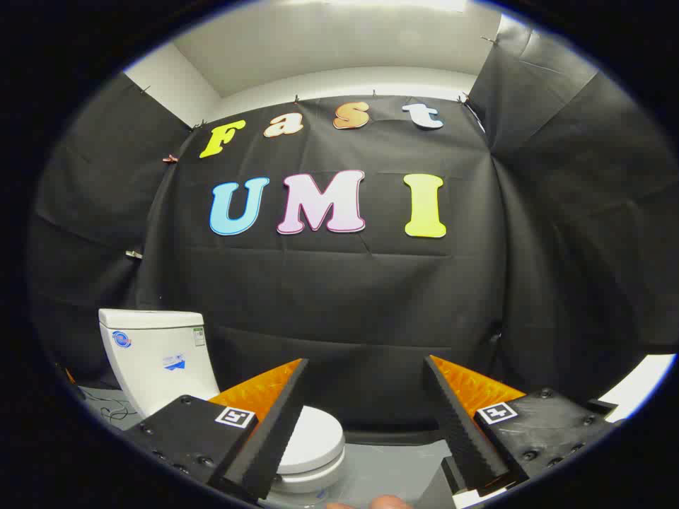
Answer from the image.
1. How far is the black cloth wall at (347, 297) from where the picture was taken? Tell me briefly.
Somewhere near 0.814 m.
2. How far is the surface at (272, 152) from where the picture was taken? Tell me briefly.
Somewhere near 1.153 m.
3. How far is the surface at (235, 200) from where the picture was taken? Tell me briefly.
Somewhere near 1.099 m.
